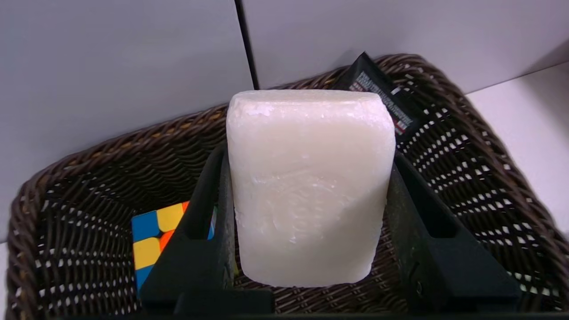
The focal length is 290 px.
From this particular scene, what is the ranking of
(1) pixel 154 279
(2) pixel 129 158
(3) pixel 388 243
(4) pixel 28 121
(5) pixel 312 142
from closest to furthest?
(1) pixel 154 279, (5) pixel 312 142, (4) pixel 28 121, (2) pixel 129 158, (3) pixel 388 243

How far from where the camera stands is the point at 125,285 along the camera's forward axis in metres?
0.216

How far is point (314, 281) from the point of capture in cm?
12.9

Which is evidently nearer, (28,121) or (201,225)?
(201,225)

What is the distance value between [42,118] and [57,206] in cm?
6.0

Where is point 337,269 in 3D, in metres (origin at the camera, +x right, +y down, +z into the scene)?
(0.024, 0.047, 0.126)

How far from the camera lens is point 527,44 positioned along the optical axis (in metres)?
0.266

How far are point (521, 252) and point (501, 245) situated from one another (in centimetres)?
1.2

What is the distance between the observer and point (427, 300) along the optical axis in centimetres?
7.9

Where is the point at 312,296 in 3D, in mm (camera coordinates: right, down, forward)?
(23, 110, 234)

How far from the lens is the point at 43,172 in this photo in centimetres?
18.2

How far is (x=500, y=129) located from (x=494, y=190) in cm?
16.3

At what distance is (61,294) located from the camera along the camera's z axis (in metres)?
0.168

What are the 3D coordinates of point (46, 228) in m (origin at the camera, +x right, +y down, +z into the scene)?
(-0.147, 0.041, 0.175)

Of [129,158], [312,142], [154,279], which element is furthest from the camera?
[129,158]

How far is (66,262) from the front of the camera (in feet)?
0.585

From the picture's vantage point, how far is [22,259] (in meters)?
0.160

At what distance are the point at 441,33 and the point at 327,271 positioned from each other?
0.624 feet

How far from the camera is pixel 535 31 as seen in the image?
0.817ft

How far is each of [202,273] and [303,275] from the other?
0.064 metres

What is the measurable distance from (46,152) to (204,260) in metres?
0.174

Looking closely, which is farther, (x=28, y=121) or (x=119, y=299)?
(x=119, y=299)
